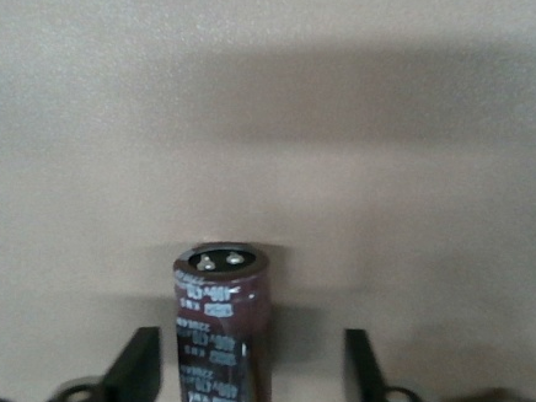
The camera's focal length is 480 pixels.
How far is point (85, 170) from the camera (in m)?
0.161
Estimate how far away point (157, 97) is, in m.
0.154
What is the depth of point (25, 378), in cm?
18.1
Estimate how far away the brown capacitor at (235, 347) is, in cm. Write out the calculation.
True span ~ 2.9 cm
Edges: (177, 351), (271, 346)
Span in the image = sqrt((271 - 177)**2 + (351 - 346)**2) = 94 px
Depth = focal length * true span / span in the image = 480 * 2.9 / 94 = 14.8 cm
